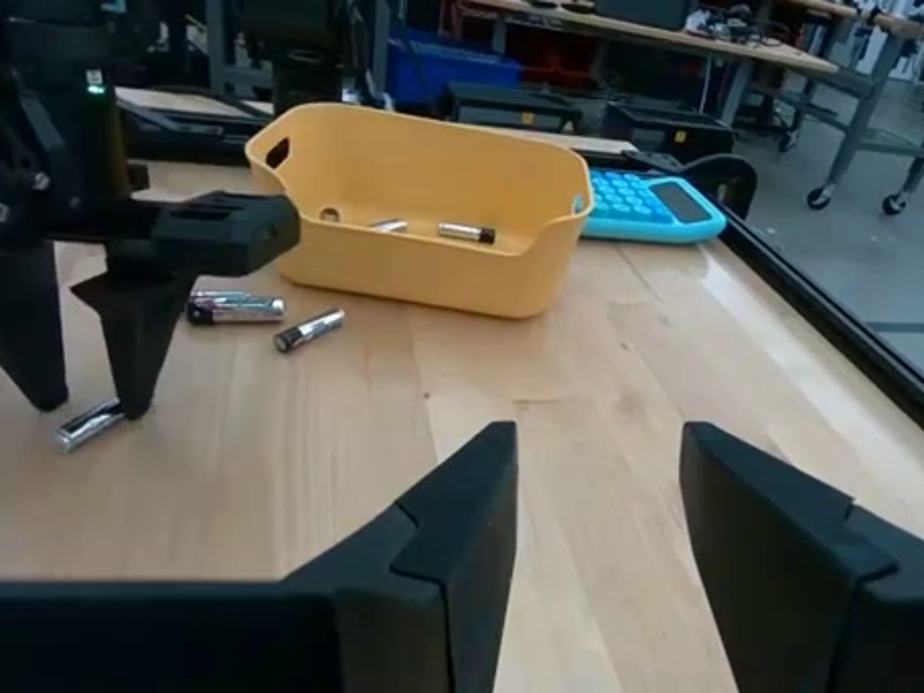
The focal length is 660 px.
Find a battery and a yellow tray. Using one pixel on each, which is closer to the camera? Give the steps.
Battery: pixel (88, 426), depth ≈ 27.7 cm
Yellow tray: pixel (363, 165), depth ≈ 49.0 cm
Compare the depths: 27.7 < 49.0
Answer: battery
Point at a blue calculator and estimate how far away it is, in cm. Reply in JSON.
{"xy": [651, 209], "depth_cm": 56.9}
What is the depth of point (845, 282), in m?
2.837
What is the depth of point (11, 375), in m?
0.274
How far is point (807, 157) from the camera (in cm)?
449.0
